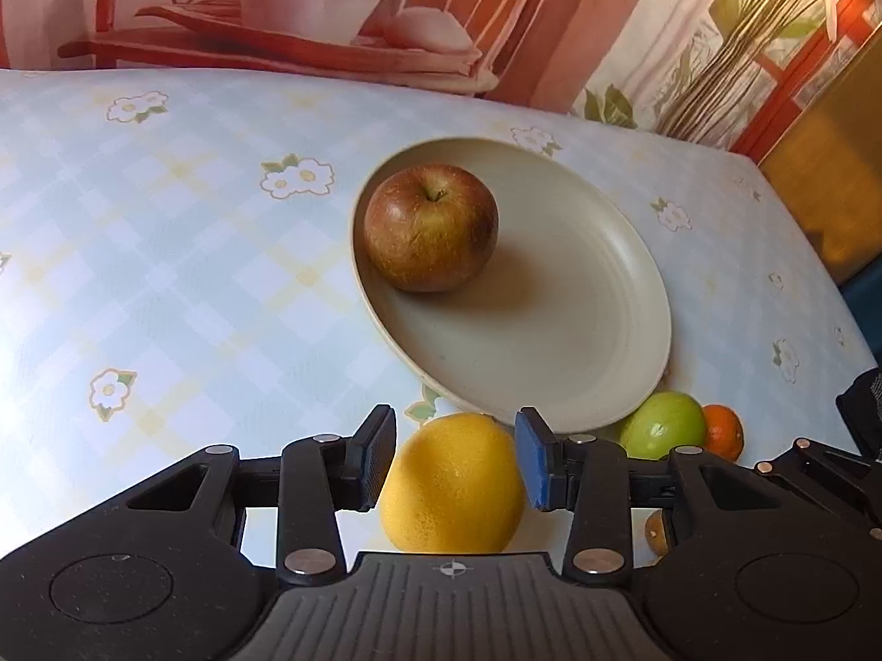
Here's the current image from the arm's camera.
Q: If you faced the camera, which of your ears, right or left, would be farther from the small orange located at (x=723, y=432)?
A: right
Q: If this photo were rotated 180 degrees, which would then sit nearer the top edge, the green fruit located at (x=664, y=435) or the apple?
A: the green fruit
Q: Stretching a string straight from the camera to each, which of the apple or the lemon needs more string?
A: the apple
Q: Suppose the green fruit located at (x=664, y=435) and the lemon swapped positions. From the camera's view, which side of the lemon would the green fruit located at (x=664, y=435) sit on, right or left?
A: left
Q: In a top-to-bottom list of what's in the photo, would the green fruit located at (x=664, y=435) be placed after the apple?
A: yes
Q: If the image were flipped top-to-bottom, would the green fruit located at (x=664, y=435) lie to the left or right of the apple?
A: right
